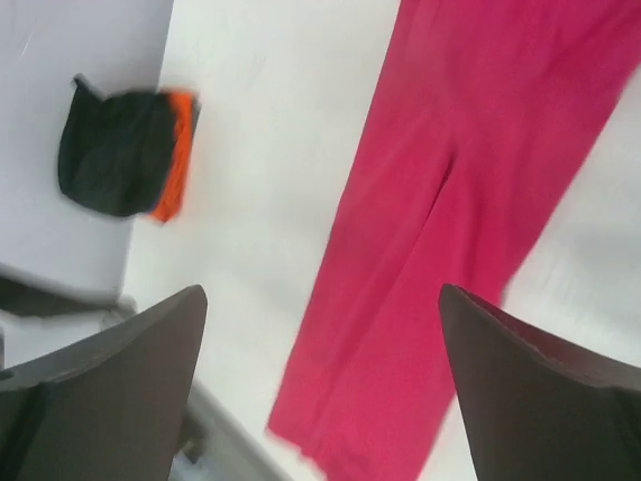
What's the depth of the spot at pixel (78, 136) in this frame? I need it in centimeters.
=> 71.6 centimeters
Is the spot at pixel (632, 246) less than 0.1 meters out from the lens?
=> nope
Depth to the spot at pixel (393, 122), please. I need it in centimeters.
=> 42.7 centimeters
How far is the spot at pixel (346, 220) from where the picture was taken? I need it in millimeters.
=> 465 millimeters
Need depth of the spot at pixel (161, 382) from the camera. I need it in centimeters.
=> 10.8 centimeters
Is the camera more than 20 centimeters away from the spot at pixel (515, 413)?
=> nope
